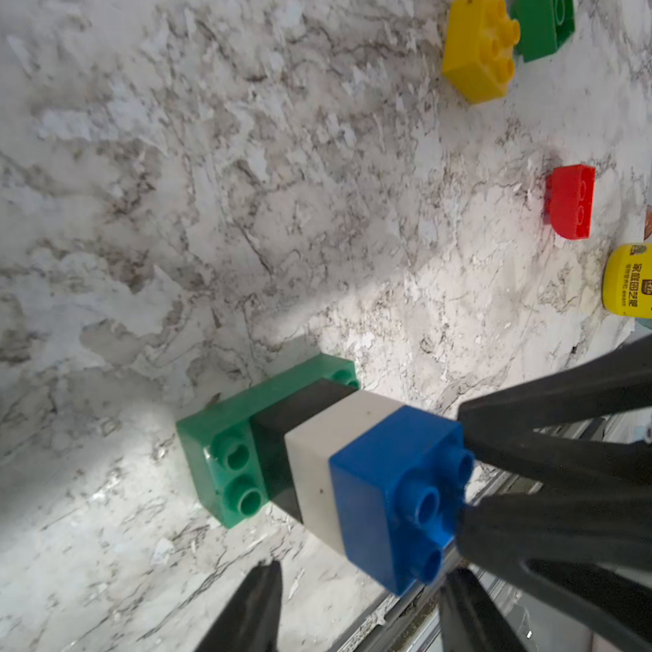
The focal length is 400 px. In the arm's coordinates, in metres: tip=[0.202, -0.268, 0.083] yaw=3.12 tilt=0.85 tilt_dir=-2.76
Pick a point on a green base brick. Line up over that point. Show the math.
Green base brick: pixel (224, 435)
Going straight down, the gripper lands at: (249, 507)
Gap right in the image ~ -0.005 m
Gap up in the image ~ 0.023 m
Image right, in the arm's axes = (cos(yaw), sin(yaw)) = (cos(3.12), sin(3.12)) = (-1.000, 0.022)
Image up, in the arm's axes = (-sin(yaw), cos(yaw)) = (-0.022, -1.000)
Move = gap right * image right + gap up * image up = -0.005 * (-1.000, 0.022) + 0.023 * (-0.022, -1.000) = (0.004, -0.023) m
New position = tip + move = (0.202, -0.268) + (0.004, -0.023) = (0.206, -0.291) m
Length of the move = sqrt(0.004**2 + (-0.023)**2) = 0.023 m
Lined up to begin with (within 0.02 m)? 0.023 >= 0.02, so no
